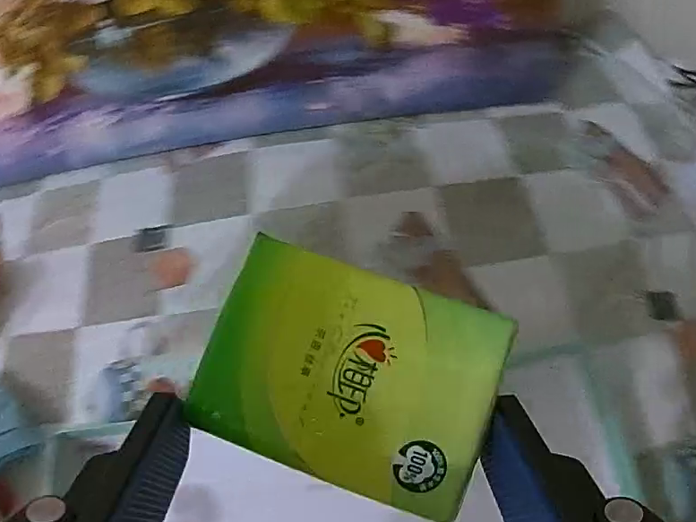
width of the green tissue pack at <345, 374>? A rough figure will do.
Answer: 6 cm.
